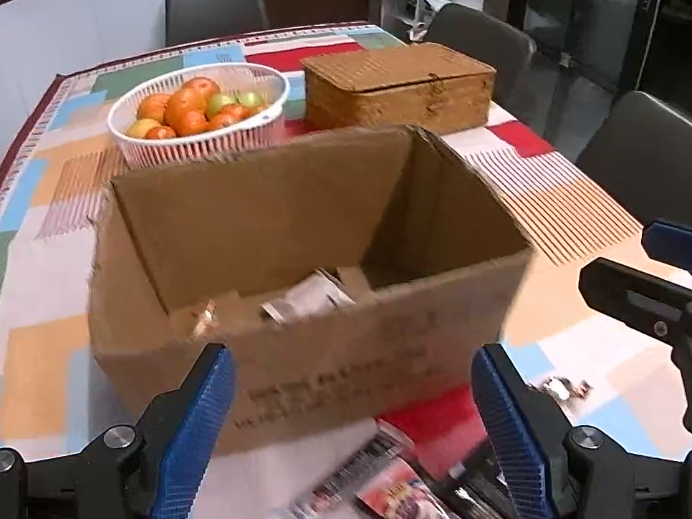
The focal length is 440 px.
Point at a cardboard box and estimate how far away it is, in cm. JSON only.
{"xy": [428, 253], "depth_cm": 35.3}
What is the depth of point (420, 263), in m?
0.370
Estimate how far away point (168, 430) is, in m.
0.077
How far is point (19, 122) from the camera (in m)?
1.463
